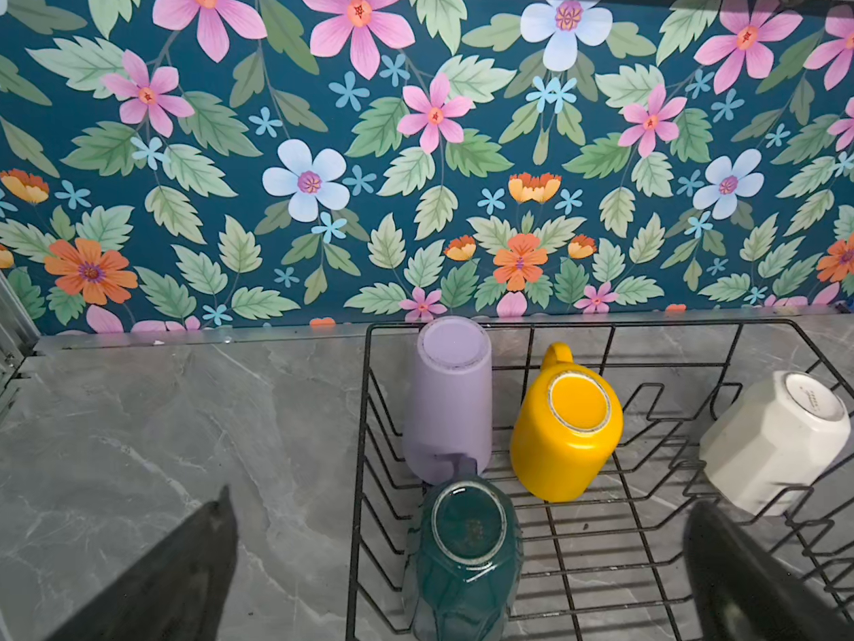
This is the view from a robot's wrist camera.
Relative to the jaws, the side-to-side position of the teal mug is 0.5 cm right.
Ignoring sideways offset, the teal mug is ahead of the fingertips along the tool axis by 10.1 cm.
